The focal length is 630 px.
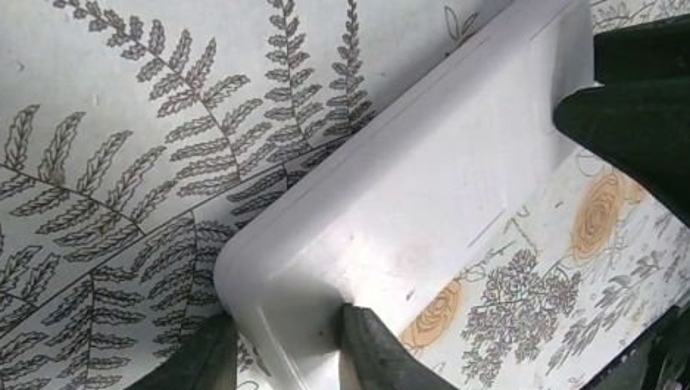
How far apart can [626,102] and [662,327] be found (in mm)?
269

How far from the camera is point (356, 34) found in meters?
0.15

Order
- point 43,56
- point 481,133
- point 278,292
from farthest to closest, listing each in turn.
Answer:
point 481,133 > point 278,292 > point 43,56

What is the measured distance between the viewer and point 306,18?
0.14 m

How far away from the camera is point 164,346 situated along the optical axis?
0.453 feet

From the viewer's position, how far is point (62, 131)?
0.357 feet

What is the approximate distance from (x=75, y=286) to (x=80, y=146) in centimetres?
2.8

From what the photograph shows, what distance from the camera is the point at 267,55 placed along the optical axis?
0.13 metres

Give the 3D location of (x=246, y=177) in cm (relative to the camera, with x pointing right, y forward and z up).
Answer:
(-2.2, 14.0, 0.4)

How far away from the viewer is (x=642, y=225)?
314 millimetres

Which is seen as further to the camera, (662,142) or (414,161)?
(662,142)

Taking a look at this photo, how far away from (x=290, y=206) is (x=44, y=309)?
0.05 m

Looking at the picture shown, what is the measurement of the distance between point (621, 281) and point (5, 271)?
0.29 m

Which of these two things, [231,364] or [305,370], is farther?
[305,370]

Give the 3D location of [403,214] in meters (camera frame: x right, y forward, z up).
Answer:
(0.014, 0.153, -0.005)

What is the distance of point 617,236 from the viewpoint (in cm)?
29.8

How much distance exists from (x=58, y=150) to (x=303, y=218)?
0.05 m

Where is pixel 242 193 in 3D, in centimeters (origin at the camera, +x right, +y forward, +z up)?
(-2.3, 14.0, 0.0)

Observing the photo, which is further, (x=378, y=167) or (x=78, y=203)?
(x=378, y=167)

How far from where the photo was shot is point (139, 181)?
0.12 metres

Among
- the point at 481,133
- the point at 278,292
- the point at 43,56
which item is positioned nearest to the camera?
the point at 43,56

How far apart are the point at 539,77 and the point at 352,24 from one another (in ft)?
0.19

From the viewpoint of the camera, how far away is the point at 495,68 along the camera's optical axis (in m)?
0.16
